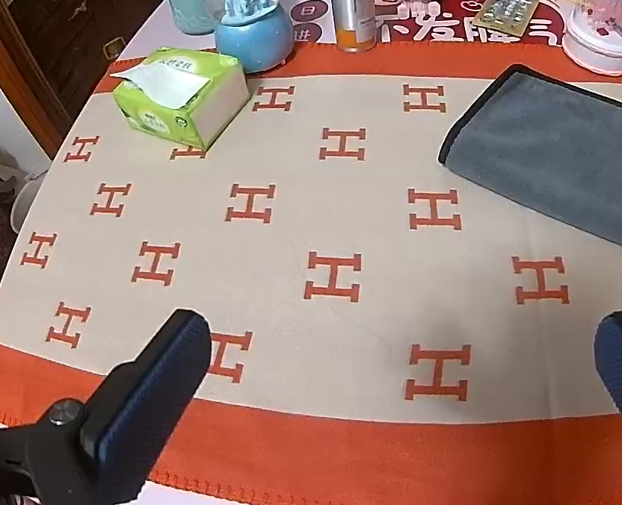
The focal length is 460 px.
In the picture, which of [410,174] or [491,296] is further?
[410,174]

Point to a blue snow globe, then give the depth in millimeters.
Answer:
(251, 15), 493 millimeters

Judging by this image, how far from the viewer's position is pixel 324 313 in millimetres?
375

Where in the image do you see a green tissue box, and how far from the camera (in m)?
[180,104], 0.448 m

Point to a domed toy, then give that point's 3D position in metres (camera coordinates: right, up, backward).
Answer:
(614, 7), at (0.341, 0.276, -0.387)

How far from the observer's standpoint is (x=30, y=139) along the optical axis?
129.7 cm

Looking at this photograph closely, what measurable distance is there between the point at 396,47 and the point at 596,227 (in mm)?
336

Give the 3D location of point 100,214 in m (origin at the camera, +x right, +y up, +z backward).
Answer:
(-0.238, 0.034, -0.478)

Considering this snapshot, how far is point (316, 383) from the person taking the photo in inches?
13.66

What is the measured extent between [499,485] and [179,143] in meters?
0.464

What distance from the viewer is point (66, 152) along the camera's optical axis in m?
0.547

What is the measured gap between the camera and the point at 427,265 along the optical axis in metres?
0.377

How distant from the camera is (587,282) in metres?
0.337

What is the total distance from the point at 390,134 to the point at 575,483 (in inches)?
14.56

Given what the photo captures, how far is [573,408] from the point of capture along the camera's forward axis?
292mm

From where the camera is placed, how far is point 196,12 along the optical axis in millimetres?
592

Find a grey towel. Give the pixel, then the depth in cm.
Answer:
[591, 168], 37.7 cm

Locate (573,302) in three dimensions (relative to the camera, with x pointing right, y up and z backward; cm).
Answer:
(21.0, -4.7, -33.2)

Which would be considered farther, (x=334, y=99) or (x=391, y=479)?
(x=334, y=99)

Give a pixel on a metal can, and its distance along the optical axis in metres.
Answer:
(353,4), 0.482 metres

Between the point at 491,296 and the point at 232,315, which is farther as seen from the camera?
the point at 232,315

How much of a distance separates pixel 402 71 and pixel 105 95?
42.0 cm
